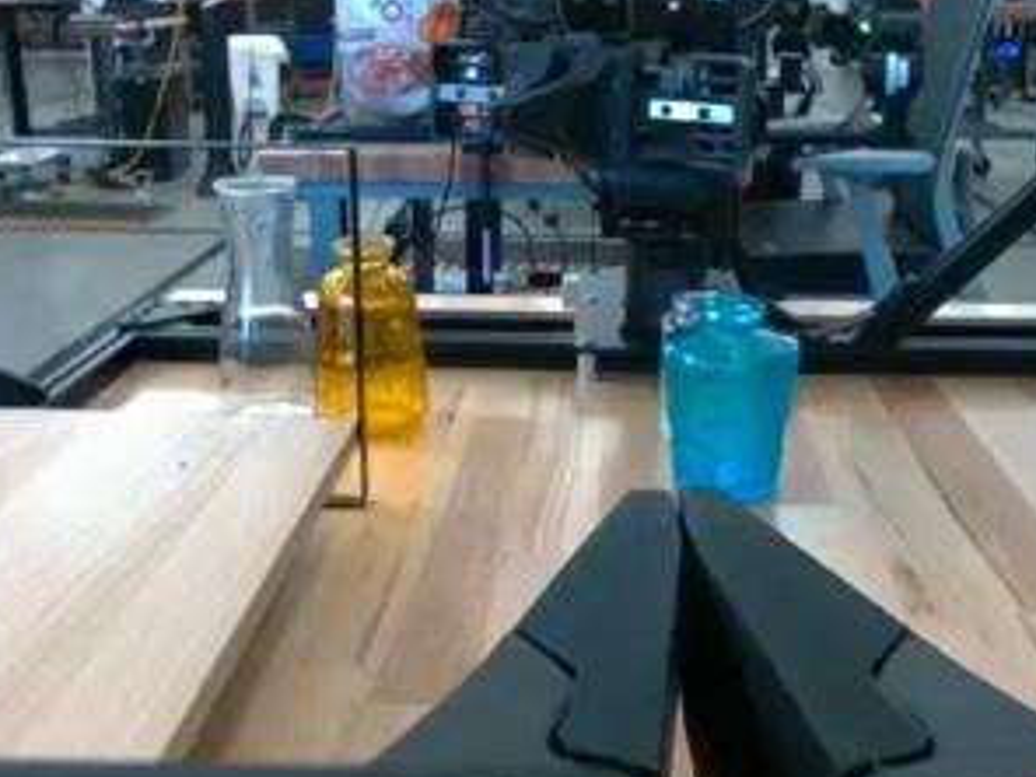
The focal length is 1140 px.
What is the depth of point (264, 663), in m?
0.44
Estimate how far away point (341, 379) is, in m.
0.66
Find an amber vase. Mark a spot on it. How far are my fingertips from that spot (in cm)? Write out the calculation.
Where the fingertips would meet: at (686, 543), depth ~ 11.0 cm
Amber vase: at (383, 302), depth ~ 64.6 cm
Ahead = object depth - fingertip depth = 64.6 - 11.0 = 53.6 cm
Right of the fingertips ~ -12.3 cm
Down from the fingertips ~ -4.3 cm
Straight-line distance = sqrt(ahead**2 + right**2 + down**2) = sqrt(53.6**2 + (-12.3)**2 + (-4.3)**2) = 55.2 cm
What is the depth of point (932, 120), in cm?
203.5
